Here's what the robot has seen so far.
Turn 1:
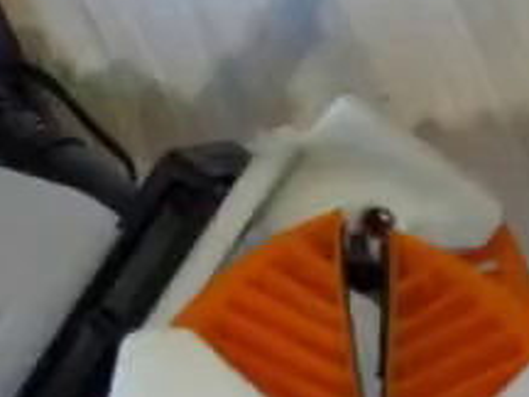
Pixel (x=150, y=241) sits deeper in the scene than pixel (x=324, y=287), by 6.5 cm.
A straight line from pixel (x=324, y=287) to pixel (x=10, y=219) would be 8.3 cm long.
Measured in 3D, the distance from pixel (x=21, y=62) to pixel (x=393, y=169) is 27.2 cm.
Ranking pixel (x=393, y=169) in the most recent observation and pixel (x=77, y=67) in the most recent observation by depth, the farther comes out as pixel (x=77, y=67) in the most recent observation.
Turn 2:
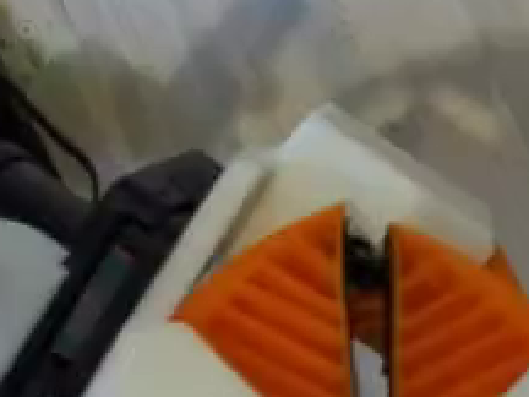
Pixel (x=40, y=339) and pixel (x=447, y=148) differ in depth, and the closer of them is pixel (x=40, y=339).
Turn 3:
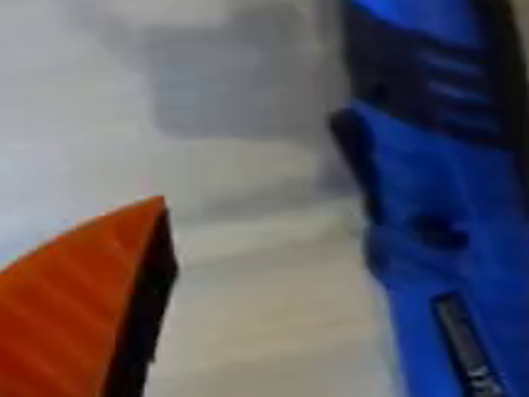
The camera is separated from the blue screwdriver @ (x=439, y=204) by 24.0 cm.
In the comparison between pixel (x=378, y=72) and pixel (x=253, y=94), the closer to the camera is pixel (x=378, y=72).
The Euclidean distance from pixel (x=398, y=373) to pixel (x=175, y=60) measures 13.7 cm.
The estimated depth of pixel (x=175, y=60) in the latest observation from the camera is 26.6 cm.
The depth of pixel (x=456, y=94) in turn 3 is 22.6 cm.
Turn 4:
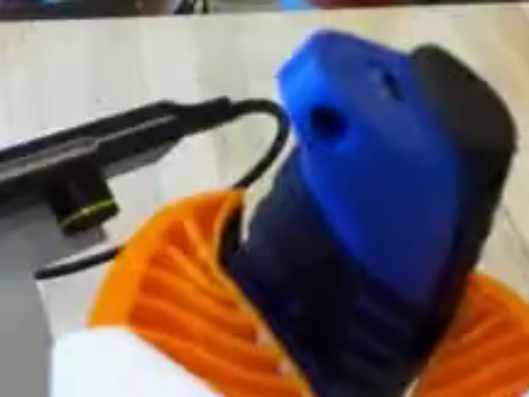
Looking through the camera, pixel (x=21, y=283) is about 29.0 cm away.
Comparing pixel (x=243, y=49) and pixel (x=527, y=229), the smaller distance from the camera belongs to pixel (x=527, y=229).
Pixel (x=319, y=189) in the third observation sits 28.3 cm from the camera.
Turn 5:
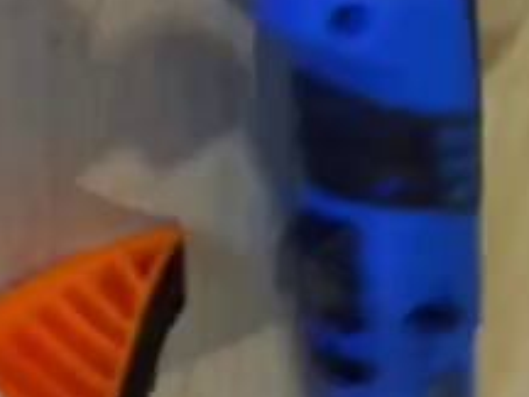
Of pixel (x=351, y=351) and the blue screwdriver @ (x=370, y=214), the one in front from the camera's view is the blue screwdriver @ (x=370, y=214).
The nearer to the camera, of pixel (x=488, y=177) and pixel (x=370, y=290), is pixel (x=370, y=290).
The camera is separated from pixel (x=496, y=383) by 33.8 cm.
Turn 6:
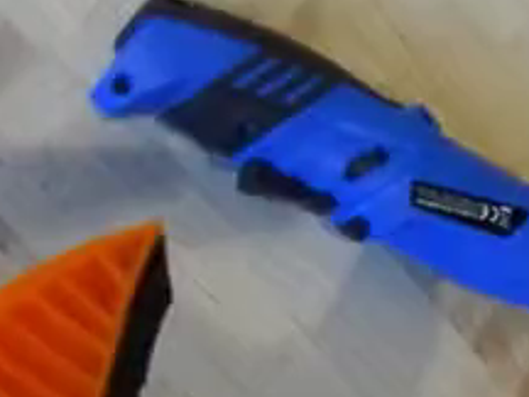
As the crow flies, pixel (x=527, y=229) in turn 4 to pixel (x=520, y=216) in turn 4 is 1.6 cm.
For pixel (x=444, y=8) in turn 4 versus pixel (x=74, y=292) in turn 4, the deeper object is pixel (x=444, y=8) in turn 4.
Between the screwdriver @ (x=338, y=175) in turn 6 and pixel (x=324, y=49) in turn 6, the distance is 6.1 cm.
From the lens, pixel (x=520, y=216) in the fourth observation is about 72.8 cm away.
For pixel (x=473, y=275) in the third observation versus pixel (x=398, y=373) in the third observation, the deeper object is pixel (x=398, y=373) in the third observation.
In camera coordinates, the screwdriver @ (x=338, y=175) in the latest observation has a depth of 30.5 cm.
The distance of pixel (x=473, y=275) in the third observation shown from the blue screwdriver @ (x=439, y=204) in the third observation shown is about 2.4 cm.
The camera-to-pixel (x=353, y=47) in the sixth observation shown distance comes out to 34.6 cm.
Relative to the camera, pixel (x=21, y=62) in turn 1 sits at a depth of 44.6 cm.
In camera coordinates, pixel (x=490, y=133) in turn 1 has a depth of 39.3 cm.
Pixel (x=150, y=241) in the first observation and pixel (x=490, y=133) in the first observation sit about 21.4 cm from each other.
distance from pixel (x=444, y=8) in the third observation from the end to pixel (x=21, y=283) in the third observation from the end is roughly 77.1 cm
